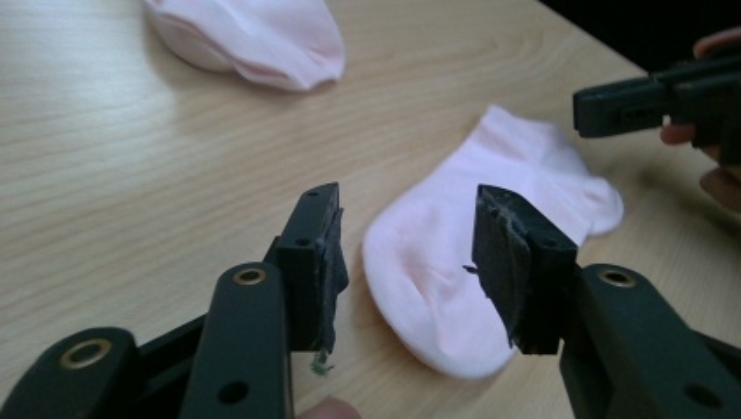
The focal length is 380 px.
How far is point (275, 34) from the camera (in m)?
0.20
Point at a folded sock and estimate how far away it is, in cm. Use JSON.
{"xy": [252, 35], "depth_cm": 18.3}
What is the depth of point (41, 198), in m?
0.12
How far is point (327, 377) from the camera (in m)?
0.11
